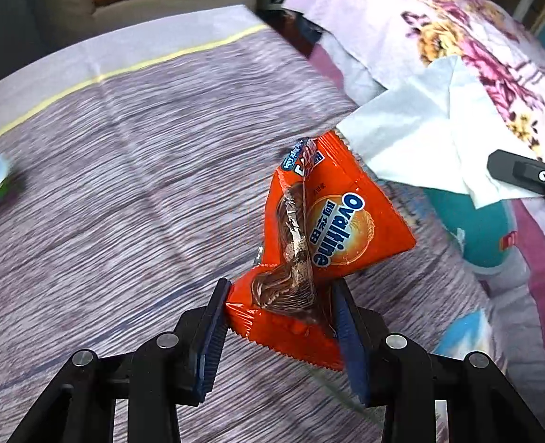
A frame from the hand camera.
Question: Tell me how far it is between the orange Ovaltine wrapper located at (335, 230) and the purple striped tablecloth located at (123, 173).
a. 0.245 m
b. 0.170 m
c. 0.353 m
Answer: b

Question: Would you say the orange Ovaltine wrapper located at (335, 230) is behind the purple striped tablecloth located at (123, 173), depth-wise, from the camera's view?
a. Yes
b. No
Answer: b

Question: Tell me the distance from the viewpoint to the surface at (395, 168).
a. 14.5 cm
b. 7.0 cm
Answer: a

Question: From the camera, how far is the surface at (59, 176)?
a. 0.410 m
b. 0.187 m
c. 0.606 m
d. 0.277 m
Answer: b

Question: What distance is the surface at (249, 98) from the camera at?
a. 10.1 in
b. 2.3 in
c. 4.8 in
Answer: a

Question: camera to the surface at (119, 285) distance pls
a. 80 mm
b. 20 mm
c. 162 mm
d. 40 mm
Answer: c

